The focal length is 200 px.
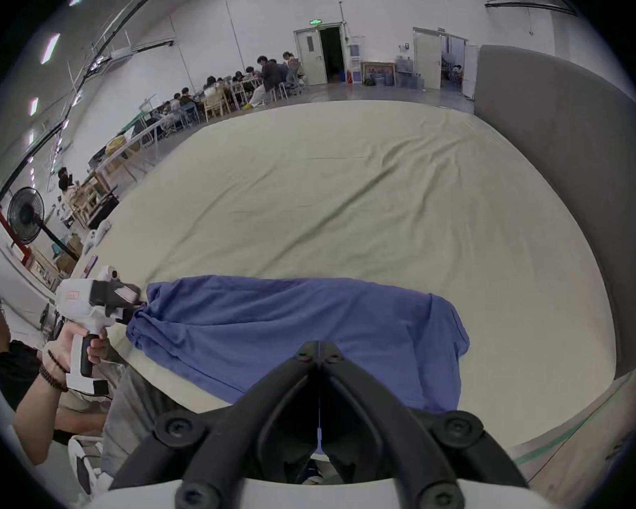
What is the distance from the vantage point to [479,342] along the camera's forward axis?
0.199 m

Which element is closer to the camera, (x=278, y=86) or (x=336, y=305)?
(x=336, y=305)

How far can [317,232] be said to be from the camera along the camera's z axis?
352 mm

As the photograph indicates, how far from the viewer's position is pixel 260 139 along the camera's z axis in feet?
2.352

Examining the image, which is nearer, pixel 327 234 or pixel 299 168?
pixel 327 234

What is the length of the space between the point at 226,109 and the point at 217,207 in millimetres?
5754

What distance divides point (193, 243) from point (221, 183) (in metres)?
0.234

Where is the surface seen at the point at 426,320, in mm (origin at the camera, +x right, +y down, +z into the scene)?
(140, 84, 229)

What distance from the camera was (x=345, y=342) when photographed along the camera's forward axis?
0.231m

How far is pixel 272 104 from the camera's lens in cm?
382.5

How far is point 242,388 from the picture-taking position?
0.205 meters

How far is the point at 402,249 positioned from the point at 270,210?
27.0cm

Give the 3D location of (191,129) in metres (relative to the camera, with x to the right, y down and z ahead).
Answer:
(-3.453, -3.444, 4.190)

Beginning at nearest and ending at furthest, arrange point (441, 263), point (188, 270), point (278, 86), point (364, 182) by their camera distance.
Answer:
point (441, 263)
point (188, 270)
point (364, 182)
point (278, 86)

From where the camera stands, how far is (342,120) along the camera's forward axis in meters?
0.734

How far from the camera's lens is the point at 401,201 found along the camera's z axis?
0.373 m

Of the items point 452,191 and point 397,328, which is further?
point 452,191

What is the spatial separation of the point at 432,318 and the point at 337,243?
18.5cm

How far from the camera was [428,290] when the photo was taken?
0.846ft

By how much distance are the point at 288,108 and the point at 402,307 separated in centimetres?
129.4

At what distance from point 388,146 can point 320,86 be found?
6427 millimetres

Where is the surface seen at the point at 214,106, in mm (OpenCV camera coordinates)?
(-2627, -3775, 3850)

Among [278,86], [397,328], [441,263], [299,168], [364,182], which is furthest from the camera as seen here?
[278,86]
